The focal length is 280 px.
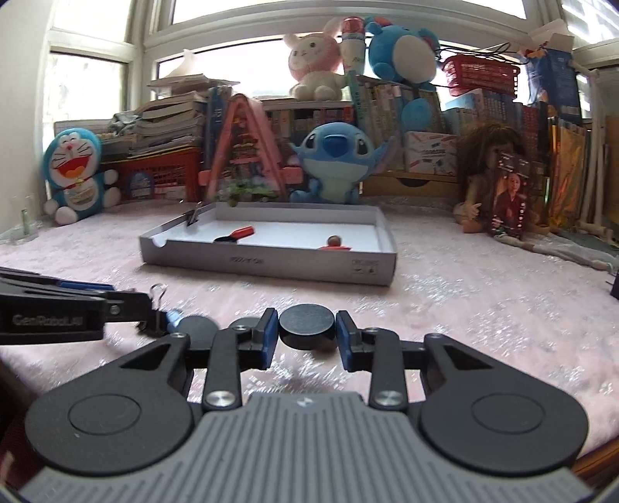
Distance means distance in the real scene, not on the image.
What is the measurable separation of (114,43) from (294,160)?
31.44 inches

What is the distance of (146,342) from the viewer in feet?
0.613

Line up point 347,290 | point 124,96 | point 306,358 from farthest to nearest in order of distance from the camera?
point 124,96 → point 347,290 → point 306,358

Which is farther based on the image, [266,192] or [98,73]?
[98,73]

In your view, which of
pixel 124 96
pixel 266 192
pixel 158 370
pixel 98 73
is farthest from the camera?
pixel 124 96

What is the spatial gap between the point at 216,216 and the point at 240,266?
0.257 m

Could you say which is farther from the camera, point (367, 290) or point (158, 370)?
point (367, 290)

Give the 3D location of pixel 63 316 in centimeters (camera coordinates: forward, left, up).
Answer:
(8.8, 10.4, -3.0)

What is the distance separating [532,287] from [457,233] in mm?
212

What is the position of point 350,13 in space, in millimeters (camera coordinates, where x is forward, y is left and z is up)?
(640, -130, 687)

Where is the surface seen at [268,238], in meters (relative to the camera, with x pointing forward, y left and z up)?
(0.417, 0.054, 0.012)

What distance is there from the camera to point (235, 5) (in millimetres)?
707

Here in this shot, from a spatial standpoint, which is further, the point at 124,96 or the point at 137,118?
the point at 124,96

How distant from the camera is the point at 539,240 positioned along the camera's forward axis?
15.85 inches

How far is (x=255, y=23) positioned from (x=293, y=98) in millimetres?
375

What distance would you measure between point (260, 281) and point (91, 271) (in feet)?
0.751

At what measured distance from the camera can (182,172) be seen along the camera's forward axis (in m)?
0.646

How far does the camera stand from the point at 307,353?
0.623 feet

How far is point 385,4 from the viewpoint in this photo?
602 mm

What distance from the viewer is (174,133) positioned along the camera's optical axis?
1.985 feet

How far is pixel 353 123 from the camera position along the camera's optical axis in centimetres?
60.2

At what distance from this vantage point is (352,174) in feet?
1.714

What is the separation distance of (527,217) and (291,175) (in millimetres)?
484
